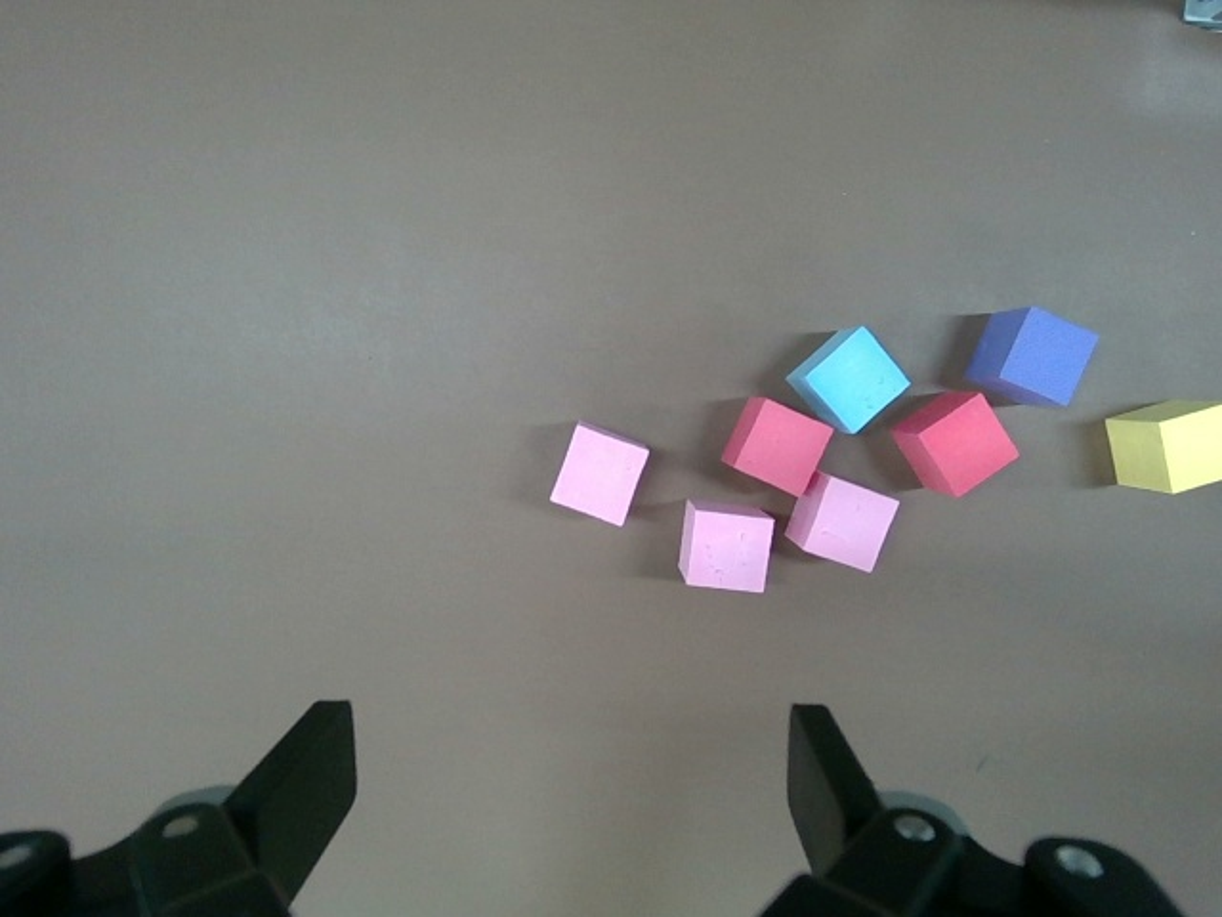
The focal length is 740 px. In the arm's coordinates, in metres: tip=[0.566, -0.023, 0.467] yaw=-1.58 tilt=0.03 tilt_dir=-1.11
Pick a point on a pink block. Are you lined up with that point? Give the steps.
Pink block: pixel (600, 472)
Where the gripper would land: (589, 508)
Offset right in the picture ~ 0.009 m
Offset up in the picture ~ 0.028 m
Picture right, in the arm's axes = (cos(yaw), sin(yaw)) = (cos(-1.58), sin(-1.58)) = (-0.009, -1.000)
Picture up, in the arm's axes = (-sin(yaw), cos(yaw)) = (1.000, -0.009)
Move = offset right * picture right + offset up * picture up = 0.009 * (-0.009, -1.000) + 0.028 * (1.000, -0.009) = (0.028, -0.009) m
Goal = tip + move = (0.566, -0.023) + (0.028, -0.009) = (0.594, -0.032) m
Length of the move = sqrt(0.028**2 + (-0.009)**2) = 0.029 m
Lined up (within 0.02 m)? 0.029 >= 0.02, so no
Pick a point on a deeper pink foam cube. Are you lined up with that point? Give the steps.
Deeper pink foam cube: pixel (778, 444)
Where the gripper would land: (589, 508)
Offset right in the picture ~ 0.147 m
Offset up in the picture ~ 0.047 m
Picture right, in the arm's axes = (cos(yaw), sin(yaw)) = (cos(-1.58), sin(-1.58)) = (-0.009, -1.000)
Picture up, in the arm's axes = (-sin(yaw), cos(yaw)) = (1.000, -0.009)
Move = offset right * picture right + offset up * picture up = 0.147 * (-0.009, -1.000) + 0.047 * (1.000, -0.009) = (0.046, -0.147) m
Goal = tip + move = (0.566, -0.023) + (0.046, -0.147) = (0.612, -0.170) m
Length of the move = sqrt(0.046**2 + (-0.147)**2) = 0.154 m
Lined up (within 0.02 m)? 0.154 >= 0.02, so no
